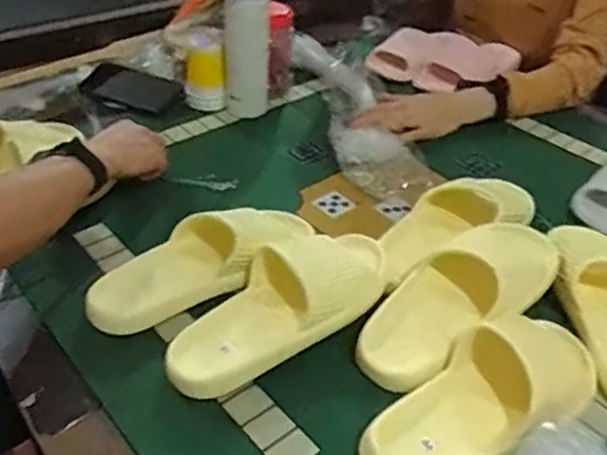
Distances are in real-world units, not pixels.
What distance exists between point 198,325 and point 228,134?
0.39 metres

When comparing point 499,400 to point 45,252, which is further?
point 45,252

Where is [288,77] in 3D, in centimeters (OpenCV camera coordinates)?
(-2.4, -24.1, 103.8)

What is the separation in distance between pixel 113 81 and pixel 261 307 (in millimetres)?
600

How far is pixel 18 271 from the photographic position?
0.68 meters

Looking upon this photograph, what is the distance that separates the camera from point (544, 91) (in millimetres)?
978

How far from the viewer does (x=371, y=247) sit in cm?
70.7

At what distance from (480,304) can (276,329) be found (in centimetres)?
19.6

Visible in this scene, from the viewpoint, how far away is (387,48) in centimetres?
110.7

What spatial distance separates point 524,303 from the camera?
646 millimetres

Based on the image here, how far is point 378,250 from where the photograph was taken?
70.2cm

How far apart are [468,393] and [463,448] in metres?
0.05

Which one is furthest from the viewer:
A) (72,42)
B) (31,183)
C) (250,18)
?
(72,42)

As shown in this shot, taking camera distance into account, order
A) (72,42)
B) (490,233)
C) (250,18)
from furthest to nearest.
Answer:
(72,42)
(250,18)
(490,233)

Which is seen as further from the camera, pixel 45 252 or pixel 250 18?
pixel 250 18

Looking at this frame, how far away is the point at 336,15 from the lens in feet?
4.60

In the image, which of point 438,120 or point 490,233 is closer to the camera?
point 490,233

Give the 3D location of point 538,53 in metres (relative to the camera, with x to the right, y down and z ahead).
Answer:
(0.415, -0.308, 1.150)

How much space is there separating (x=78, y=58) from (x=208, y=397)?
2.173 ft

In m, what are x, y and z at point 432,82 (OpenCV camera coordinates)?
(0.214, -0.241, 1.081)

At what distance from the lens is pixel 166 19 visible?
3.447 ft

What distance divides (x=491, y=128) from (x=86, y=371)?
2.184 ft

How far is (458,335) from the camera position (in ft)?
1.97
